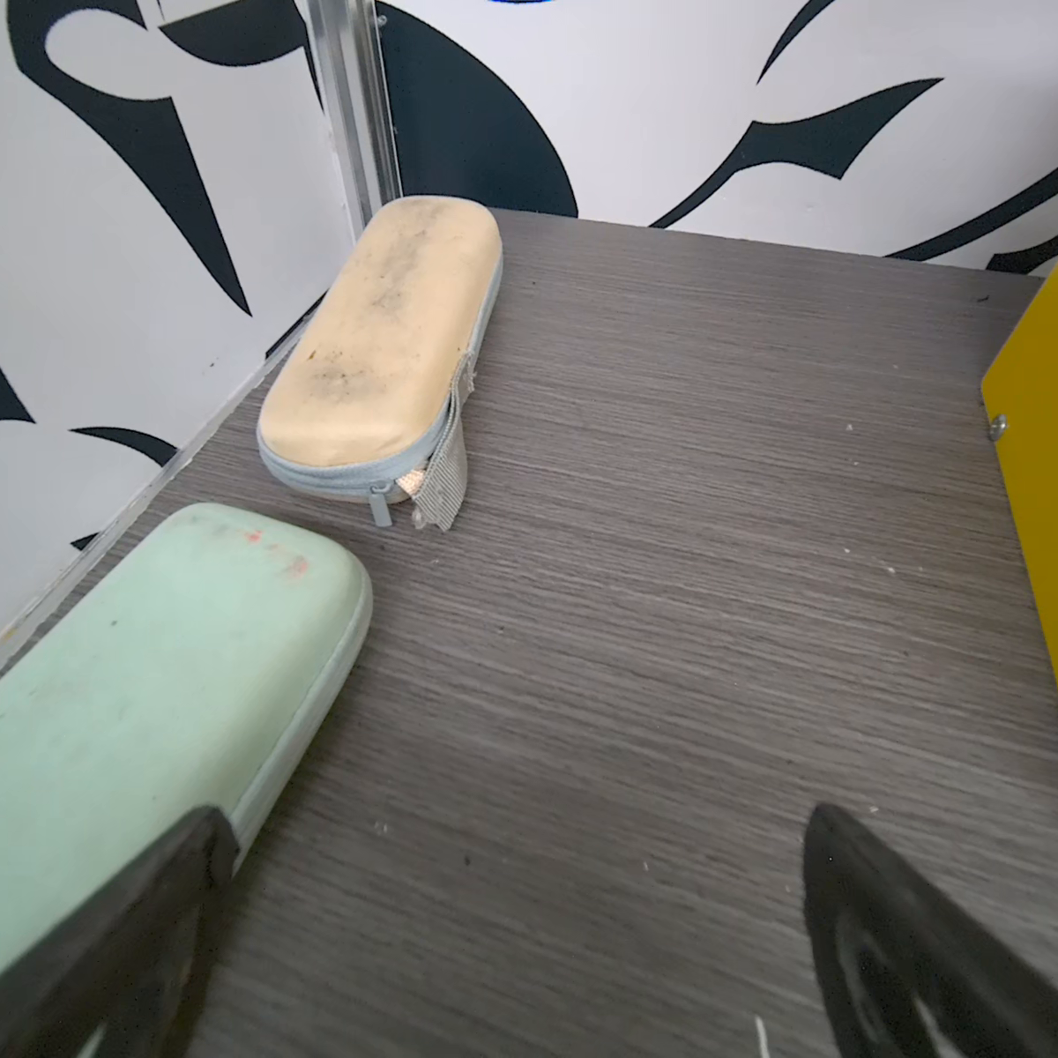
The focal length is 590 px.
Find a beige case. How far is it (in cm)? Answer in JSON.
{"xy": [361, 435], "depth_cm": 20.8}
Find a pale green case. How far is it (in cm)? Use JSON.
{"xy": [161, 711], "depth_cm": 14.2}
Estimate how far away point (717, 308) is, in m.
0.323
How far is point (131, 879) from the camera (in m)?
0.075
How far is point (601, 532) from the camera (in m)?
0.227
